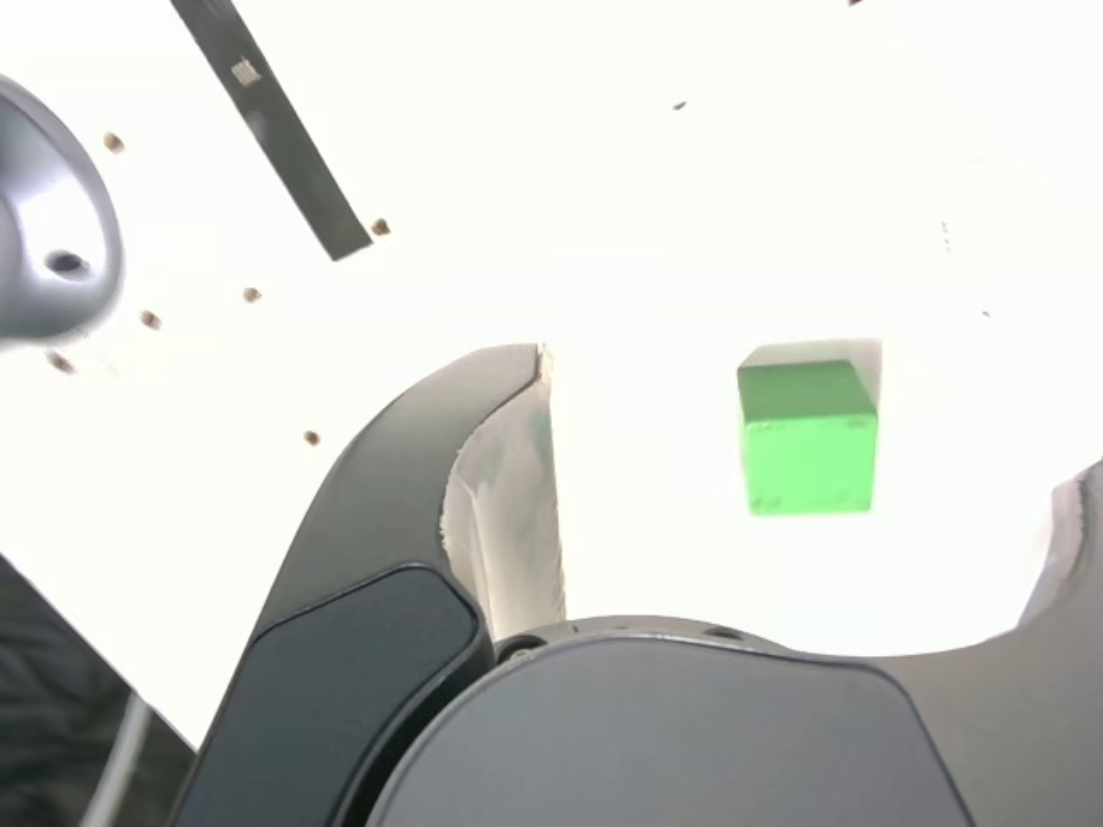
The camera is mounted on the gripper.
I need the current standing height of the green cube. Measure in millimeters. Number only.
39
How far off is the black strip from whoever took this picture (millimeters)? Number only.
220
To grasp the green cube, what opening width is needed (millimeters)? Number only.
40
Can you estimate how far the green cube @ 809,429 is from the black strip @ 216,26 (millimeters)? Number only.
234
